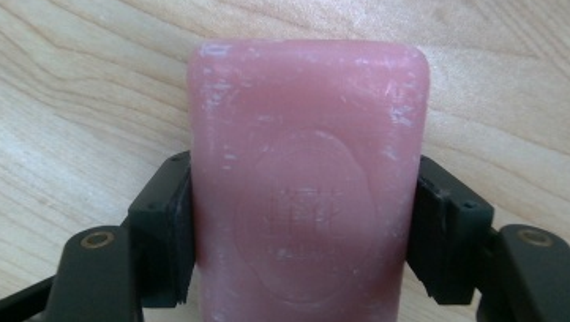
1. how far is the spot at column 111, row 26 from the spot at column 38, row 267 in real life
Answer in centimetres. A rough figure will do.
~8 cm
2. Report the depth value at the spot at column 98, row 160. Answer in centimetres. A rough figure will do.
~10 cm
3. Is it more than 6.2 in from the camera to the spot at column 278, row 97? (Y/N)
N
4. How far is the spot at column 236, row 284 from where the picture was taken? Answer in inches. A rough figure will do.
~3 in
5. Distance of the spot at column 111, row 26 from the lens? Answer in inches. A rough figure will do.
~4 in
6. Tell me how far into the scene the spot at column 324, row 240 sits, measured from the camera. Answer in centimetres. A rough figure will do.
~7 cm
